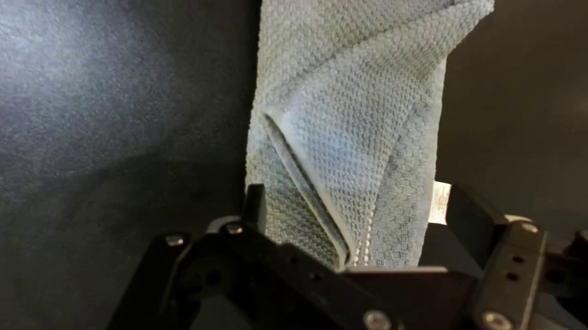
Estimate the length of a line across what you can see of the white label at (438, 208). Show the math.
True size: about 3.5 cm
Endpoints: (437, 223), (442, 182)
Size in pixels = sqrt((442 - 437)^2 + (223 - 182)^2) = 41 px
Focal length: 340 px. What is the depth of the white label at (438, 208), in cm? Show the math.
Depth = focal length * true size / size in pixels = 340 * 3.5 / 41 = 29.0 cm
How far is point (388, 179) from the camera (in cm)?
25.1
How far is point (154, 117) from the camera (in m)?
0.186
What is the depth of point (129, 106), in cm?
18.0
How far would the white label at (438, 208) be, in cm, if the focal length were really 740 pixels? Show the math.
Depth = focal length * true size / size in pixels = 740 * 3.5 / 41 = 63.2 cm
